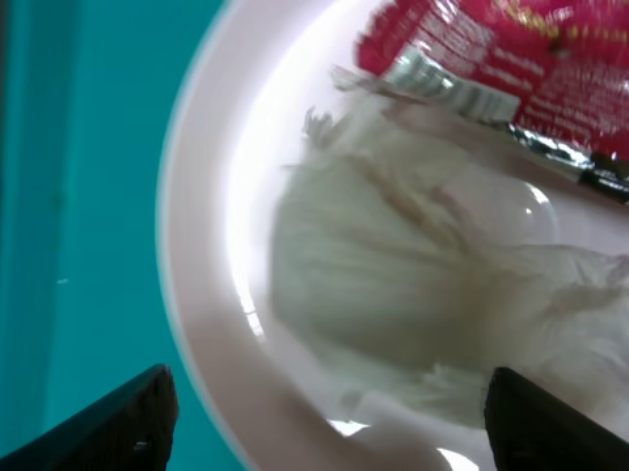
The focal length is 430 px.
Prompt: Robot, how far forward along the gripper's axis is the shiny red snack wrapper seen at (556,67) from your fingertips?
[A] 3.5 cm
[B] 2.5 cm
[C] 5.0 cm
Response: A

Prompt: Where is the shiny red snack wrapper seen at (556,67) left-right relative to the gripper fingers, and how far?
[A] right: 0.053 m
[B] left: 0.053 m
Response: A

